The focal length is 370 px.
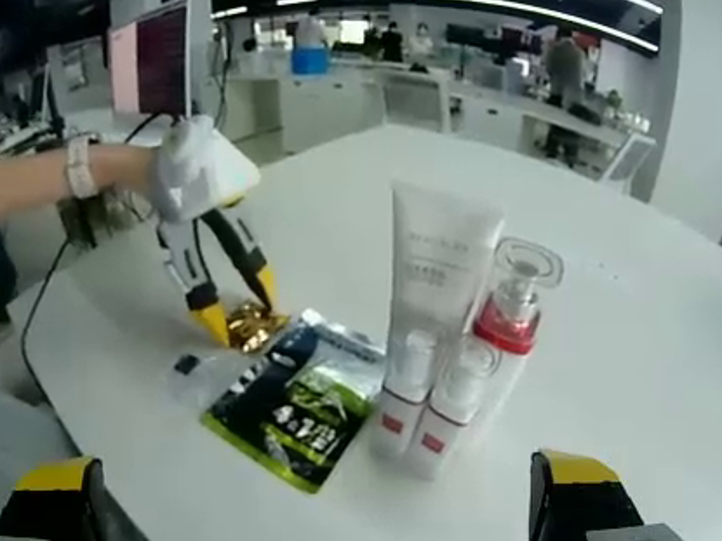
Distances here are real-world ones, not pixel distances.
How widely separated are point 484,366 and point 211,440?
20.8 cm

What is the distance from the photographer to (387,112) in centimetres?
205.6

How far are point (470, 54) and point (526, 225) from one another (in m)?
4.434

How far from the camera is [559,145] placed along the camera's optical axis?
275.7 centimetres

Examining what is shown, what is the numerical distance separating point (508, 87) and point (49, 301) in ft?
13.546

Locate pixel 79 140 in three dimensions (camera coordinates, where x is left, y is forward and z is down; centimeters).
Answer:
(24.8, 24.8, -12.7)

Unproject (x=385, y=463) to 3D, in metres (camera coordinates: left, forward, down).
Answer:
(-0.021, 0.246, 0.141)

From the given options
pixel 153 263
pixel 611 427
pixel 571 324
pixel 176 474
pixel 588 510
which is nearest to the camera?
pixel 588 510

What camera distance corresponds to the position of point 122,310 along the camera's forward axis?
0.363 metres

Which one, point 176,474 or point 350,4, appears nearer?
point 176,474

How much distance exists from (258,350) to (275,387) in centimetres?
5.0

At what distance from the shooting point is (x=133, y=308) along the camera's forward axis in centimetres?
36.6

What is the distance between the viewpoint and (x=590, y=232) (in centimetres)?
61.5

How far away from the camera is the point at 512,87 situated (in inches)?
132.79

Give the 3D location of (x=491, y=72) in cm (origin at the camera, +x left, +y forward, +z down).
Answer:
(-147.3, 345.8, -217.2)

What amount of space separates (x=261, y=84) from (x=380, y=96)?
5.614 ft

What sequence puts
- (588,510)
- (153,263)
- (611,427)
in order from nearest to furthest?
(588,510) < (611,427) < (153,263)

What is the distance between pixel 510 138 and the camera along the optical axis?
6.815 ft

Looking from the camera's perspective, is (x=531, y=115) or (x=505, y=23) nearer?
(x=531, y=115)

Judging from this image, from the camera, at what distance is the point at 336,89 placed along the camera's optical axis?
2.429 metres

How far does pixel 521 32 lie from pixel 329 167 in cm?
449.0

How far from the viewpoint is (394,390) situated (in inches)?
8.05

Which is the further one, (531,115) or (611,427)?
(531,115)
